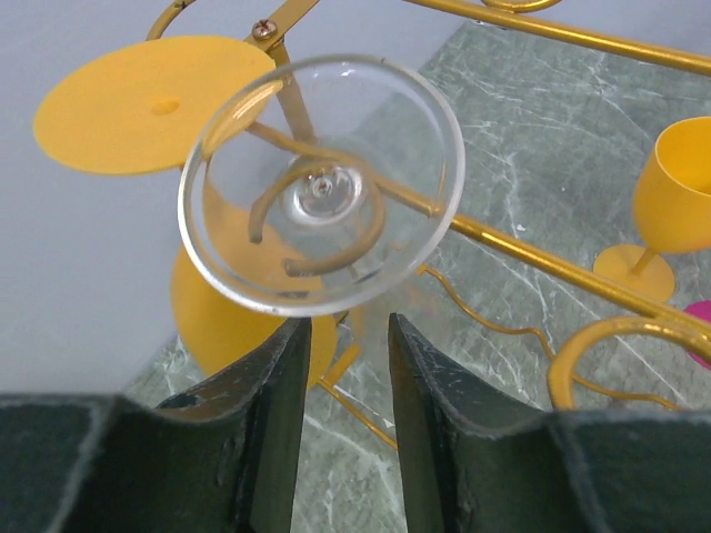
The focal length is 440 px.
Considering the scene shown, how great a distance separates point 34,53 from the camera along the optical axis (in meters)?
0.270

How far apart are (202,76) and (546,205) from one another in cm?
44.6

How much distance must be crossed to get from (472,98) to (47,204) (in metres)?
0.527

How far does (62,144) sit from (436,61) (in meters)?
0.644

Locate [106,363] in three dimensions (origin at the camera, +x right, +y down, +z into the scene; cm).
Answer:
(-24.8, 9.4, 43.0)

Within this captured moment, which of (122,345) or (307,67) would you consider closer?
(307,67)

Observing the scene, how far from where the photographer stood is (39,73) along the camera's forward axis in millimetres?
276

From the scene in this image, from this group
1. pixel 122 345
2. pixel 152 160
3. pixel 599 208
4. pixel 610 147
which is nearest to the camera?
pixel 152 160

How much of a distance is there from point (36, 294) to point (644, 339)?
1.747ft

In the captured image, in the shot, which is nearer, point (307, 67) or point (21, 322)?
point (307, 67)

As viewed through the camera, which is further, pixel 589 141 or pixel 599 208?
pixel 589 141

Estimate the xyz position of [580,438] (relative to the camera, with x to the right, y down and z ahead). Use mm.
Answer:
(19, 14, 36)

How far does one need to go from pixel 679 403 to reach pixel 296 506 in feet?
1.126

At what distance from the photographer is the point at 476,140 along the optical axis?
1.861 feet

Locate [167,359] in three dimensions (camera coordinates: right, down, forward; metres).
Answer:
(-0.202, 0.097, 0.468)

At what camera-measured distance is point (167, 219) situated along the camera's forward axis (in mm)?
414

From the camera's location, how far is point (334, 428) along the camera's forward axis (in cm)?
40.5

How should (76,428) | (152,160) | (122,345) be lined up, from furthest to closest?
1. (122,345)
2. (152,160)
3. (76,428)

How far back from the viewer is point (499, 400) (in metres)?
0.080

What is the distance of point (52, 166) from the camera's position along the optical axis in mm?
311

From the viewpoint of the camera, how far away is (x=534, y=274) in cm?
45.5

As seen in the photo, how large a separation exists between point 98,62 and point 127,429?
157mm

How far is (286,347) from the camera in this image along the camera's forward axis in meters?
0.107
